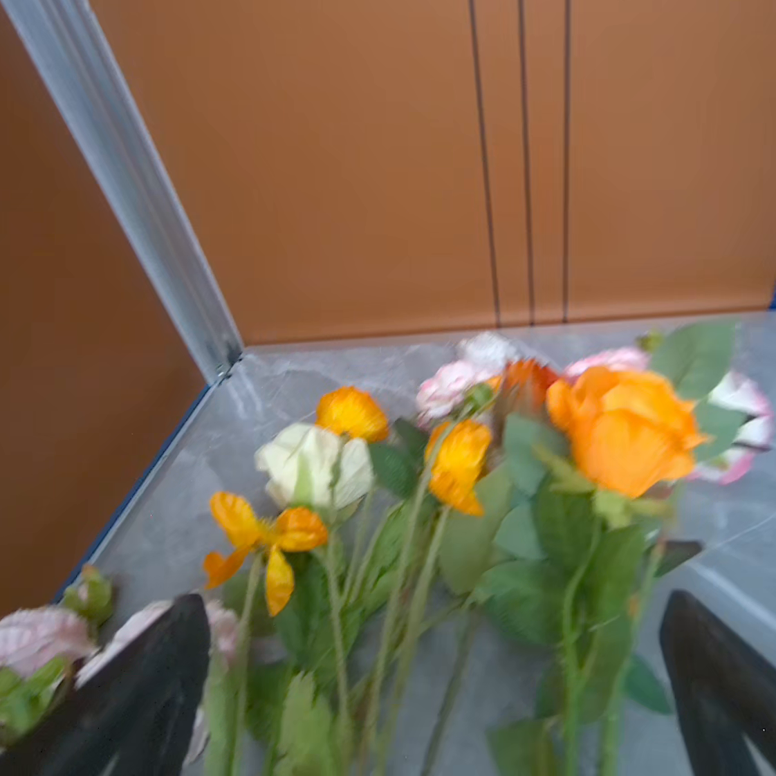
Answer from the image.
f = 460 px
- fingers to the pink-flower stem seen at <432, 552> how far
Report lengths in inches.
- 7.1 inches.
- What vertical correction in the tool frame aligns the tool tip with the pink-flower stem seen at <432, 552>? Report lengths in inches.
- Down 5.0 inches.
